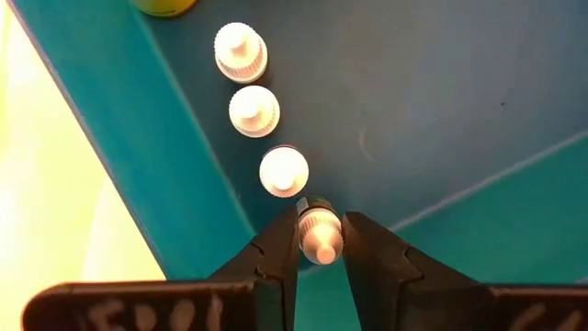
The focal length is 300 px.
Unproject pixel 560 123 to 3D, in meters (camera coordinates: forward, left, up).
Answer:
(0.141, -0.127, 0.021)

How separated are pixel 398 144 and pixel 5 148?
0.586 ft

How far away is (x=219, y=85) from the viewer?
0.133m

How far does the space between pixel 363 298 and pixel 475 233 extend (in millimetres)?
90

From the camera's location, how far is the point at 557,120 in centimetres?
14.1

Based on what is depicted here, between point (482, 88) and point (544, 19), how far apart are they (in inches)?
1.62

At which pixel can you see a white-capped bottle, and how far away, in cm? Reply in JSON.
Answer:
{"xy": [321, 233], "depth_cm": 9.7}

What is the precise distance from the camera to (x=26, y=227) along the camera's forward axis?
0.448 feet

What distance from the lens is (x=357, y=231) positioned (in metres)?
0.087

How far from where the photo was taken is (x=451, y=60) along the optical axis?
0.446ft

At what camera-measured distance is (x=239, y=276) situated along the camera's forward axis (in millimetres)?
59

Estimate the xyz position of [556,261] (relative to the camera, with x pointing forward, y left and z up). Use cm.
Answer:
(14.7, -13.0, -4.7)

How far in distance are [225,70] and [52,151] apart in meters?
0.097

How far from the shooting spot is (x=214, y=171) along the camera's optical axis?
135 millimetres

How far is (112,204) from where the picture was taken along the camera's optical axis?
0.451 feet
